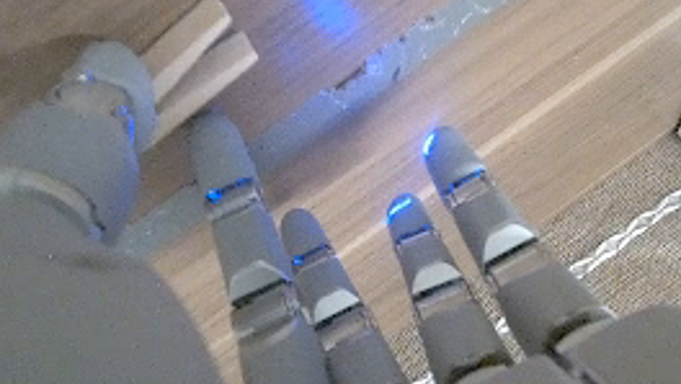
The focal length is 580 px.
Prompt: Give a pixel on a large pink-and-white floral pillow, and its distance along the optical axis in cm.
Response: I can't tell, because I don't see any large pink-and-white floral pillow.

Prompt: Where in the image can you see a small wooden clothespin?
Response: (202, 47)

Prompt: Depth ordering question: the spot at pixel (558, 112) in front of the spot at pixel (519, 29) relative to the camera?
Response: no

